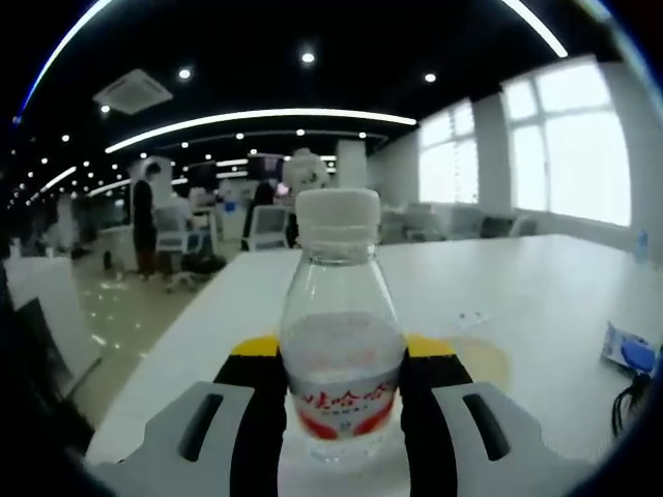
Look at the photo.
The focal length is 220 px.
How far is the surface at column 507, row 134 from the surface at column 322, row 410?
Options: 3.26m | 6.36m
3.26m
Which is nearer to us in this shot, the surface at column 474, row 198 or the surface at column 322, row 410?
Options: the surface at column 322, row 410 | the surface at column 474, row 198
the surface at column 322, row 410
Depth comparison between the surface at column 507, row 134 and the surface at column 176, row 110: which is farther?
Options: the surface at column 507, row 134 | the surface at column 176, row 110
the surface at column 176, row 110
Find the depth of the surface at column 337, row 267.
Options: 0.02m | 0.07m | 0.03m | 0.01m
0.07m
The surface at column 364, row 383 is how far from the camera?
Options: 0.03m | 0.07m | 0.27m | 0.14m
0.07m
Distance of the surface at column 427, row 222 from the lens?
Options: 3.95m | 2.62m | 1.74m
2.62m
